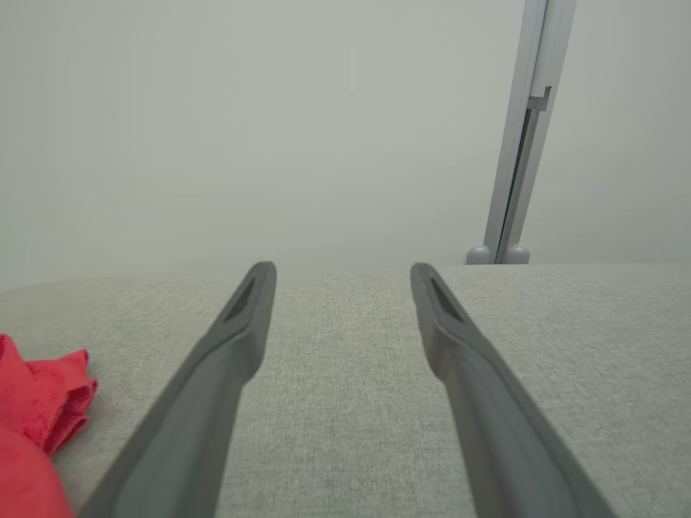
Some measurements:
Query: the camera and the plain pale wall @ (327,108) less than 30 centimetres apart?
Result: no
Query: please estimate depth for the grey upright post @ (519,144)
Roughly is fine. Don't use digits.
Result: fifty-three centimetres
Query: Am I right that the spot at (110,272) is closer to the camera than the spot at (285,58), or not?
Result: no
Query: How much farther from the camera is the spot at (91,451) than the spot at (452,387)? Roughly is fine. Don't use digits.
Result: nine centimetres
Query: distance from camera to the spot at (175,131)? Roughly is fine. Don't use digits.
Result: fifty-three centimetres
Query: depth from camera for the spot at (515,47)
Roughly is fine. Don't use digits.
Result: forty-six centimetres
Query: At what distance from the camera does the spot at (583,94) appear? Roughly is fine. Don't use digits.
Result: forty-nine centimetres
